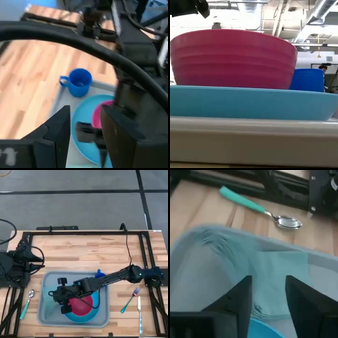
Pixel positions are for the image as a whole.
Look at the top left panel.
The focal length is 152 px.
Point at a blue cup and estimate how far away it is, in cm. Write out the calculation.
Position in the image: (79, 81)
Edge pixels: (69, 90), (87, 70)
Span in the image = √((87 - 69)² + (90 - 70)²) = 27 px
Real span ≈ 10.3 cm
Distance = focal length · real span / span in the image = 152 · 10.3 / 27 = 58.0 cm
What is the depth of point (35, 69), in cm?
67.6
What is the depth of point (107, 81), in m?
0.665
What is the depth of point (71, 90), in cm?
57.4
